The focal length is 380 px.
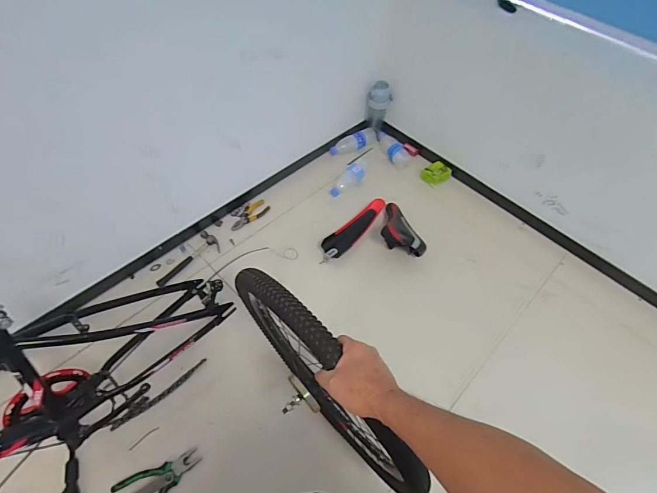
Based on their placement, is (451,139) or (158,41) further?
(451,139)

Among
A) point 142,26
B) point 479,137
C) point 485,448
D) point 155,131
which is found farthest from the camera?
point 479,137

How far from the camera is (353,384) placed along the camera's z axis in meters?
0.489

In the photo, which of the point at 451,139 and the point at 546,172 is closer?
the point at 546,172

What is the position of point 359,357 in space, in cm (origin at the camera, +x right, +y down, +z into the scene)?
(4.2, 15.1, 51.3)

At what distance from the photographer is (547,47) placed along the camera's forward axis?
1069 mm

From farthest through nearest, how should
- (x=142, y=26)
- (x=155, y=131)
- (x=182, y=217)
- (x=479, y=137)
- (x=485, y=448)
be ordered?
(x=479, y=137) → (x=182, y=217) → (x=155, y=131) → (x=142, y=26) → (x=485, y=448)

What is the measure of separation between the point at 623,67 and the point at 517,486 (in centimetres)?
108.8

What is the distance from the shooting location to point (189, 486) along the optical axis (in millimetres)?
858

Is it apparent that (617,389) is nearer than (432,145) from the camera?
Yes

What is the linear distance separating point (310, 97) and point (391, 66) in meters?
0.351

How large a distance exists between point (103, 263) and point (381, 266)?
0.829 m

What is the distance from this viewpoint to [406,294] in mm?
1243

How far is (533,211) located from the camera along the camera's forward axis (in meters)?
1.323

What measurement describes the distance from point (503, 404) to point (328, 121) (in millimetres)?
1105

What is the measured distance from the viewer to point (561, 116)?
3.769ft

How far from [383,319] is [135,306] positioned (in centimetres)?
73.8

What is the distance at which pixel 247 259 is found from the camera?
3.940 feet

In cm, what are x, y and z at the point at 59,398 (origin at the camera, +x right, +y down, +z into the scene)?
(-57.3, 32.4, 80.7)

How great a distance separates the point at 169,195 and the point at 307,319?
0.763m

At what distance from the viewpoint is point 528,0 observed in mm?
1057

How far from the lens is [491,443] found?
1.091ft

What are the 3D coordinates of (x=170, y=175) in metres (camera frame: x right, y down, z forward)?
(-0.460, -0.207, 1.101)
